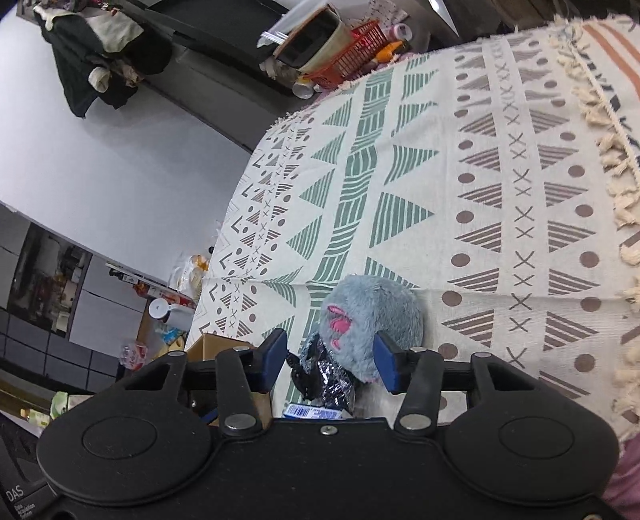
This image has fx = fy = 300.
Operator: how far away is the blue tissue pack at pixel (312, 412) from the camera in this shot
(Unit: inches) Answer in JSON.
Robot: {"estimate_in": 10.0}
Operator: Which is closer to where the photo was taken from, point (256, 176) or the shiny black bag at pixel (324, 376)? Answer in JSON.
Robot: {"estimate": "shiny black bag at pixel (324, 376)"}
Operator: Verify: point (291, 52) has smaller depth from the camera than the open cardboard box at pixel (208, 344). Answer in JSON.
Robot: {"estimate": false}
